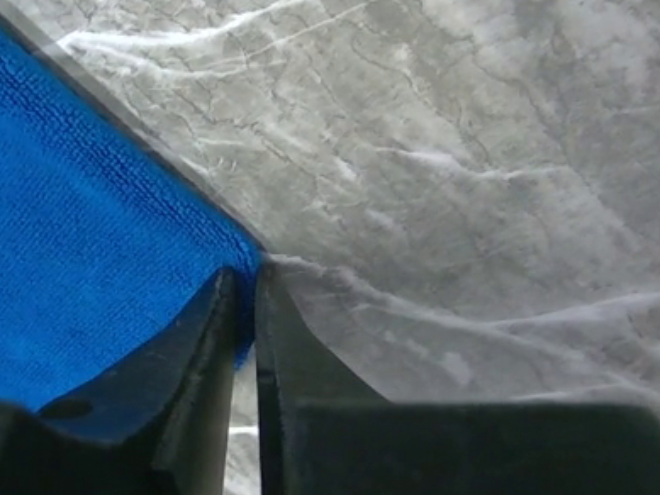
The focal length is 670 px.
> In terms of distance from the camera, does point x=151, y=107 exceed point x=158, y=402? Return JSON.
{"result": true}
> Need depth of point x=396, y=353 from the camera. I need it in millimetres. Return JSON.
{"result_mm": 153}
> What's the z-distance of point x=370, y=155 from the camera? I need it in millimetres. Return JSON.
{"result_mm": 129}
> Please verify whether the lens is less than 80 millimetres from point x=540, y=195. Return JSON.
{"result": false}
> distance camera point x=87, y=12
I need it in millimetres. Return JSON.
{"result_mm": 126}
